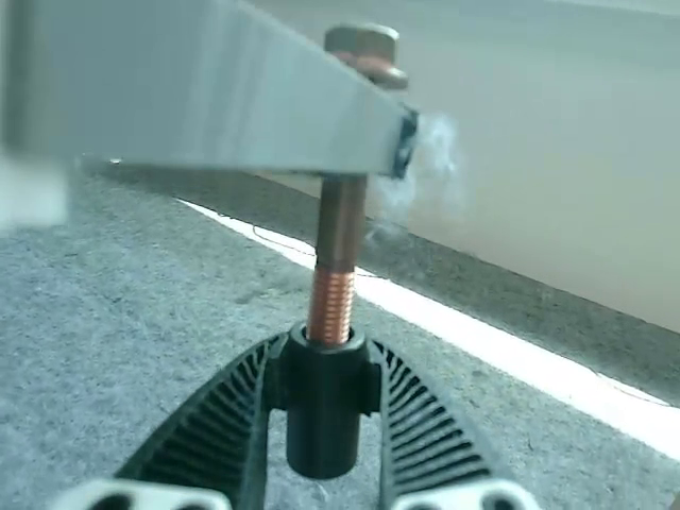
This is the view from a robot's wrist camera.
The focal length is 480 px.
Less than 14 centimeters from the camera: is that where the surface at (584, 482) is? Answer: No.
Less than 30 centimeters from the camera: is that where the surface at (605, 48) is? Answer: No.
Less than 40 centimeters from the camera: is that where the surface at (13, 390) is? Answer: Yes.
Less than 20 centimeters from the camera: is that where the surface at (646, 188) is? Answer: No.
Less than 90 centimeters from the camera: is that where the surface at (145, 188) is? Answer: Yes.
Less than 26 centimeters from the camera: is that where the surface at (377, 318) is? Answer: No.
